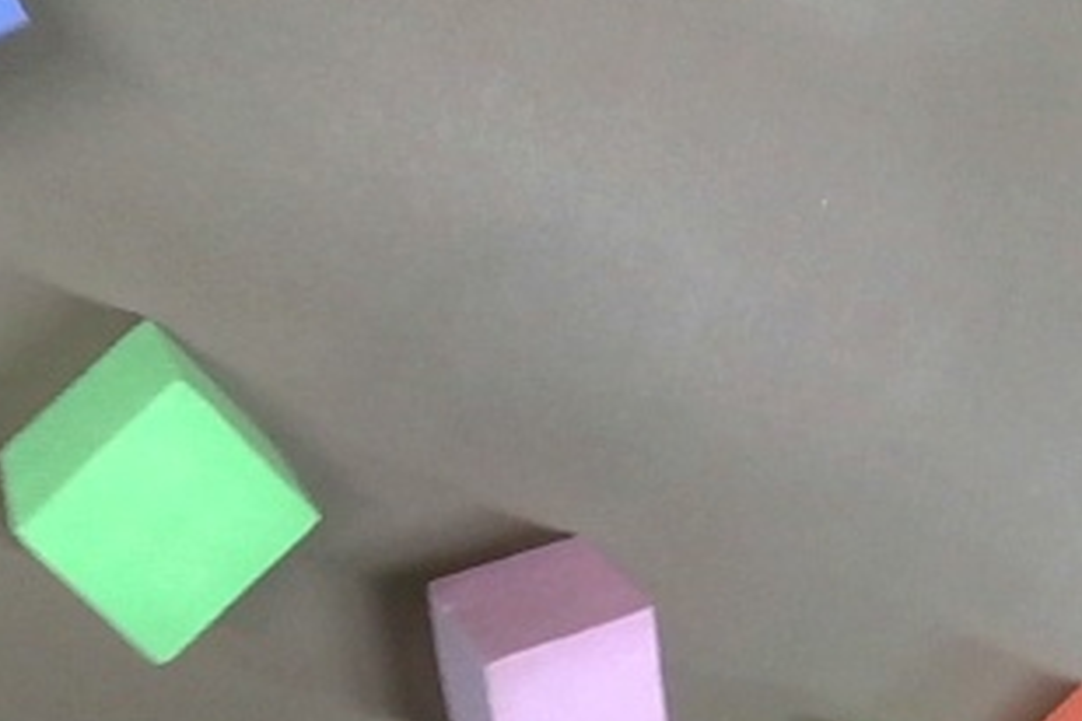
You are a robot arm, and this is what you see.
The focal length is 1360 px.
Q1. I want to know how far the green block at [148, 495] is from the camera.
A1. 0.363 meters

Q2. I want to know how far the purple block at [544, 635] is from the camera.
A2. 0.433 meters

Q3. the green block at [148, 495] how wide
A3. 0.077 meters

